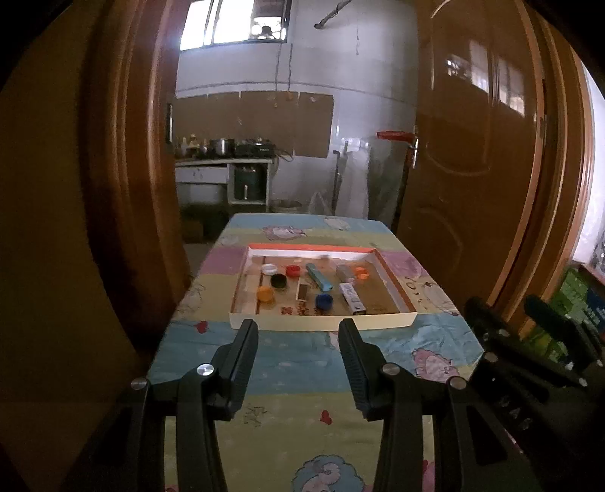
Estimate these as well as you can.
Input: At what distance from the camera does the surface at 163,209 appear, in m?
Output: 0.308 meters
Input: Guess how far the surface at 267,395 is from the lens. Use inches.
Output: 9.7 inches
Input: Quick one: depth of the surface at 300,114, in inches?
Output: 74.0 inches
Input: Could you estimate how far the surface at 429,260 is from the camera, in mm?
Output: 933 millimeters
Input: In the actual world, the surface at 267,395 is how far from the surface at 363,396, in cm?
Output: 21.5 centimeters
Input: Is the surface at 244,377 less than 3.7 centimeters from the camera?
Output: No
